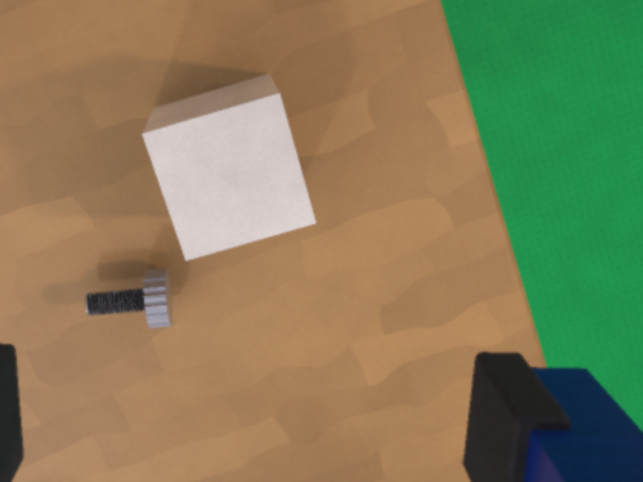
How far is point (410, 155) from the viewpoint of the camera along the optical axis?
0.296 m

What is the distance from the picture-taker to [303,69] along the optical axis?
0.910 feet

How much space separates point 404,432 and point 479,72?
971 mm

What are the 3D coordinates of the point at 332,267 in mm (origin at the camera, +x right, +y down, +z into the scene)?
(4, 11, 309)

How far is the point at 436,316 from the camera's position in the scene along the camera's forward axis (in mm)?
325

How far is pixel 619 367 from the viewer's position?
4.799ft

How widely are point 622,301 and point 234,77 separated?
1.294 metres

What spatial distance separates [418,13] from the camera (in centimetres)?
27.6

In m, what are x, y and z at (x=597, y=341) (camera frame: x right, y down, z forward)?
(0.523, 0.189, 1.435)

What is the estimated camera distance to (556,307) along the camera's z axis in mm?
1396

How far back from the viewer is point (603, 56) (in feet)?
4.046

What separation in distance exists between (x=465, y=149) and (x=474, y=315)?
0.076m

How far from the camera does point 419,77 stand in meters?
0.285

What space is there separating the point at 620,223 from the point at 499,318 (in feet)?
3.681

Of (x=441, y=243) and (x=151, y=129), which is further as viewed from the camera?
(x=441, y=243)

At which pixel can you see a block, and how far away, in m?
[227, 168], 0.239 m

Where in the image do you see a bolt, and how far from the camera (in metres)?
(137,298), 0.285 metres
